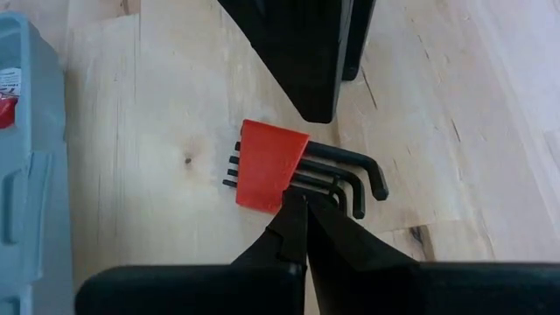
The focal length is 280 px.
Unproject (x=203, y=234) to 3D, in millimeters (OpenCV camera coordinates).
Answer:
(-32, 33, 120)

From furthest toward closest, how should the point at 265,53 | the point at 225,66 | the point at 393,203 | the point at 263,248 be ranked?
the point at 225,66 > the point at 393,203 > the point at 265,53 > the point at 263,248

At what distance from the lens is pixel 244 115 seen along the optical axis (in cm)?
13.4

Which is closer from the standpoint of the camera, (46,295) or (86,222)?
(46,295)

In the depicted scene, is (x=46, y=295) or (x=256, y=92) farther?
(x=256, y=92)

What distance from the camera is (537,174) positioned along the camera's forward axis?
0.114m

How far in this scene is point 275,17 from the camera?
8.3 centimetres

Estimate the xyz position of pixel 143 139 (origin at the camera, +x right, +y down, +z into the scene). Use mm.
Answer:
(-65, -8, 135)

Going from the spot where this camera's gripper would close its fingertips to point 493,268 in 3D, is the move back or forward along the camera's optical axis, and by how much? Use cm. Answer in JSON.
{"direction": "back", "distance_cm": 7.4}

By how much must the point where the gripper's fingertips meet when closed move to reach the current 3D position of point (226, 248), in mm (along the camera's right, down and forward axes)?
(-33, 19, 8)

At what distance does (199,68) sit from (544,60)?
0.162m

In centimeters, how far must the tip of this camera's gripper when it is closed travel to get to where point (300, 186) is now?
1.4

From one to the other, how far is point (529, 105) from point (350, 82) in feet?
0.255

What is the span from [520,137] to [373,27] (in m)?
0.083

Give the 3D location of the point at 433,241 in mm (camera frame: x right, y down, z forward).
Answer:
(61, 33, 111)

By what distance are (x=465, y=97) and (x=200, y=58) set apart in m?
0.128

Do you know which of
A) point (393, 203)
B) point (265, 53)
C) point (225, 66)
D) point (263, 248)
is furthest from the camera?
point (225, 66)

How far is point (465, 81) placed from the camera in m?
0.129

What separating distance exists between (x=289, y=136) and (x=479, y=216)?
83mm

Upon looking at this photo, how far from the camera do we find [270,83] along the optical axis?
0.138 metres

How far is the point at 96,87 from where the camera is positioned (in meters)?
0.146

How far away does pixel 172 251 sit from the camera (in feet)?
0.389

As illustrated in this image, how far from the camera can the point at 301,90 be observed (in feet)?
0.336

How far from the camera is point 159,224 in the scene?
0.122m

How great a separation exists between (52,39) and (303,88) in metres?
0.153

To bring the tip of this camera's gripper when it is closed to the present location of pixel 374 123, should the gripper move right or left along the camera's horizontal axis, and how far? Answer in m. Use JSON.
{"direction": "right", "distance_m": 0.032}

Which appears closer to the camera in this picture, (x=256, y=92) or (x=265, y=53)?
(x=265, y=53)
